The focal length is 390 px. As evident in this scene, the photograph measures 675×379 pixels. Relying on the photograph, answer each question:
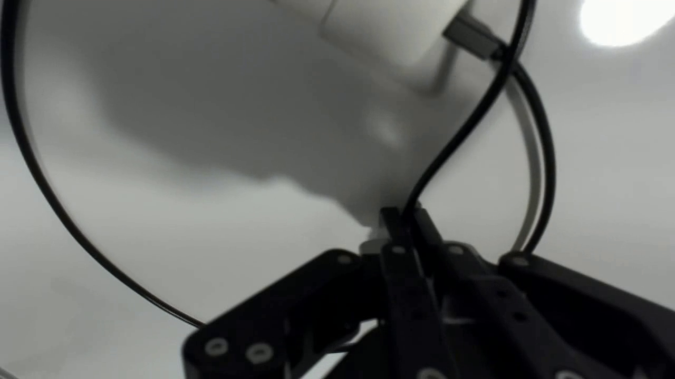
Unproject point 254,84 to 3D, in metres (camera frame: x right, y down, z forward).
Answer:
(-0.031, -0.039, 0.141)

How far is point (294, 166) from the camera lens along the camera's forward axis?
164 mm

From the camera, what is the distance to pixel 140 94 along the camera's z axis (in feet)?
0.477

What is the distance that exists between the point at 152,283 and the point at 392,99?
17.7cm

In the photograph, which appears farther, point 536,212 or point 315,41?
point 536,212

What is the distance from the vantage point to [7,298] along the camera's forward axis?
24.4 cm

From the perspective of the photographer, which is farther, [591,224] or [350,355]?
[591,224]

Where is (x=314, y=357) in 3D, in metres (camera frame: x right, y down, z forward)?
(-0.007, 0.047, 0.109)

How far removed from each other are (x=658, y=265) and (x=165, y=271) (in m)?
0.258

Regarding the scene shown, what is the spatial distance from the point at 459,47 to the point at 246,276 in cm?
15.9

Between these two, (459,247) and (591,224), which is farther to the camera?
(591,224)

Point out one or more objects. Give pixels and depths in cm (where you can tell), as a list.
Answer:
- plug block [393, 27]: 9.6 cm
- cable [470, 124]
- dark connector [473, 36]: 12.0 cm

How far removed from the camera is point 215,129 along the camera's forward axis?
0.154 metres

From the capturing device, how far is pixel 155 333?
0.868 ft

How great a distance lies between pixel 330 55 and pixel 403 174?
59 millimetres

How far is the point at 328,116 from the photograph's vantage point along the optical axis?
148mm

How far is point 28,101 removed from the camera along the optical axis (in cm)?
15.0

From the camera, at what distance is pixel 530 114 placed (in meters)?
0.143
